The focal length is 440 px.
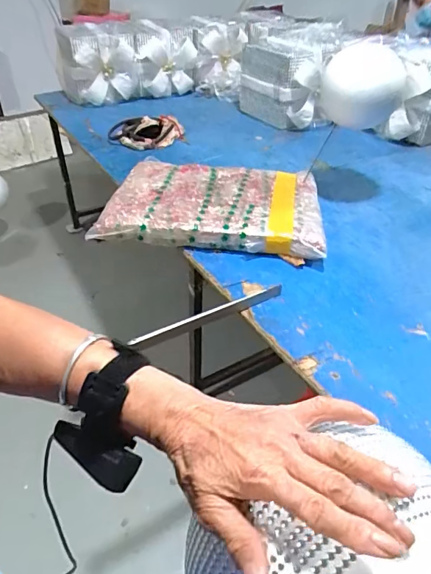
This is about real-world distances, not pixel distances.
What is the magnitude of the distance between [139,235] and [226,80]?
4.571 feet

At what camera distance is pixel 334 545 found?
25.3 cm

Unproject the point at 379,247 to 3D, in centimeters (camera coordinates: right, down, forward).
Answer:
(40.3, -9.9, 109.6)

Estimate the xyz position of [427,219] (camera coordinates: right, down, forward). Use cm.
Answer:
(56.8, -18.3, 119.0)

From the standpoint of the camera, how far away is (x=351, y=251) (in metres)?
1.08

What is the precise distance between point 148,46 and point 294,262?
4.352 feet

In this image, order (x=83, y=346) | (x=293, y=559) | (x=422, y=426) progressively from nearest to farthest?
(x=293, y=559) < (x=83, y=346) < (x=422, y=426)

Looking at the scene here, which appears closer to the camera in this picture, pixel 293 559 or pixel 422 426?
pixel 293 559

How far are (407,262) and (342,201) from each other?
30.8cm

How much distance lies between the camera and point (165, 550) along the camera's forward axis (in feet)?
3.87

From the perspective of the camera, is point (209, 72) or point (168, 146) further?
point (209, 72)

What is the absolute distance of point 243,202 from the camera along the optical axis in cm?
109.2

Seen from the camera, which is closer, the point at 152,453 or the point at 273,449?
the point at 273,449

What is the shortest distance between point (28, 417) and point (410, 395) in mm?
1207

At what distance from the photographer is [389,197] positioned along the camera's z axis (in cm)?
126.1

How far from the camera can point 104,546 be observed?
128.7 cm

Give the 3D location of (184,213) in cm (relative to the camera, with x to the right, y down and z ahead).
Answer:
(-7.4, -17.4, 103.2)

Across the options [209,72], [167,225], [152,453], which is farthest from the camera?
[209,72]

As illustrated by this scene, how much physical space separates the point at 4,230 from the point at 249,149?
166.4 cm

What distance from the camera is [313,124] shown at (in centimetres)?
166.0

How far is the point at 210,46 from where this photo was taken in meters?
2.01

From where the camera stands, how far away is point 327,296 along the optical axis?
921 mm

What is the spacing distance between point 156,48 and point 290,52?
1.994ft
